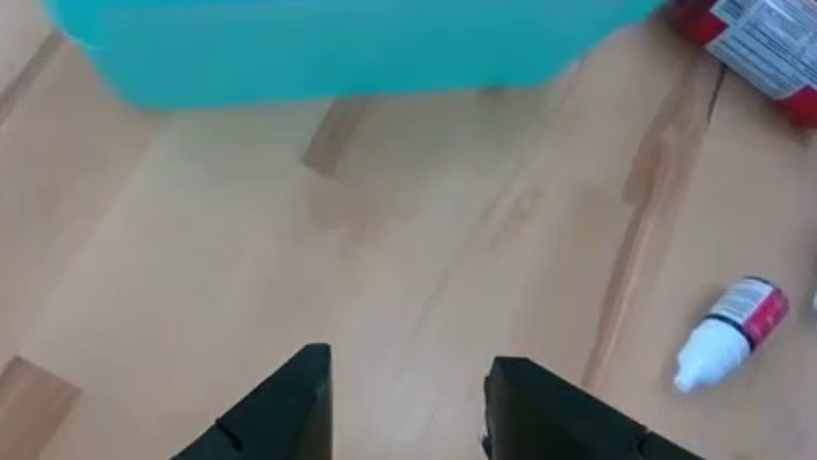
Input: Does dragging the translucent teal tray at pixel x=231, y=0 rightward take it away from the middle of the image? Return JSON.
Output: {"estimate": "no"}
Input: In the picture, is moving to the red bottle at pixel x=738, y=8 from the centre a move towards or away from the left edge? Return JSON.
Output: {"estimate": "away from"}
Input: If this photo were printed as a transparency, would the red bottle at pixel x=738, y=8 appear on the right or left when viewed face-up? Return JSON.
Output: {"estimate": "right"}
